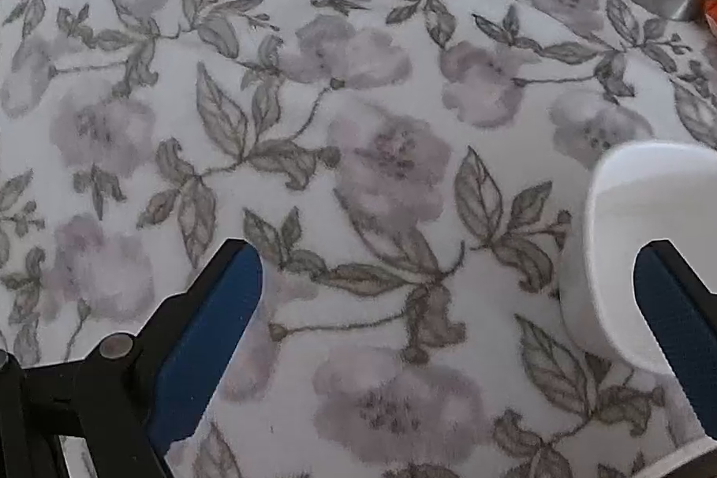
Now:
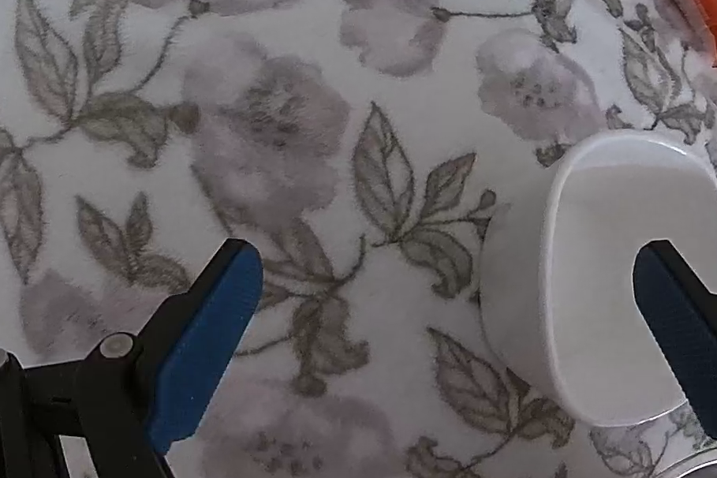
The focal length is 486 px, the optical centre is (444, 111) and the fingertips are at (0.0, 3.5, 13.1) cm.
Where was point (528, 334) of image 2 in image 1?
[591, 325]
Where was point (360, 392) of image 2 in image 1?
[456, 364]
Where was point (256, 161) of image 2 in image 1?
[382, 186]
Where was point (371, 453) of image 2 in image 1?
[462, 420]
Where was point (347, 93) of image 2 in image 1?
[449, 139]
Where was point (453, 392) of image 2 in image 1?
[537, 371]
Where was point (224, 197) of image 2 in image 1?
[358, 210]
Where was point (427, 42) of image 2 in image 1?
[508, 103]
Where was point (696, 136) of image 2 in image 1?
out of view
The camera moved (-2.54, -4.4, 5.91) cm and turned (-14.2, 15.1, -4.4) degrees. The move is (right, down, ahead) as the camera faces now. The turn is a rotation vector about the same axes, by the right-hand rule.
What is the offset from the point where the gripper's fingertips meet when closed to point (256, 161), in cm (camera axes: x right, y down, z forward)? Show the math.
Match in image 1: (382, 186)
Lens distortion: small
Corrected for the turn = (382, 186) rotated by (14.2, -15.1, 4.4) degrees = (243, 55)
Parallax in y = 55 - 161 = -106 px
Pixels from centre = 55 - 111 = -56 px
Depth = (focal length · move down - pixels from centre · move ahead) / parallax = (486 · (-4.4) - (-56) · 5.91) / (-106) = (-2138.4 - (-330.96)) / (-106) = -1807.44 / (-106) = 17.1 cm
Right of the camera ≈ -7.0 cm
Down from the camera ≈ 1.9 cm
From the fingertips = (right, down, depth) - fingertips = (-7.0, 1.9, 17.1) - (0.0, 3.5, 13.1) = (-7.0, -1.6, 4.0) cm
Between the fingers? no
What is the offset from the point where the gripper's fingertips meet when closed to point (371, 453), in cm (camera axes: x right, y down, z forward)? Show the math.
Match in image 1: (462, 420)
Lens distortion: too large to triangulate
Estimated depth ≈ 15.2 cm
Right of the camera ≈ -2.8 cm
Down from the camera ≈ 13.2 cm
From the fingertips = (right, down, depth) - fingertips = (-2.8, 13.2, 15.2) - (0.0, 3.5, 13.1) = (-2.8, 9.7, 2.1) cm
Between the fingers? no
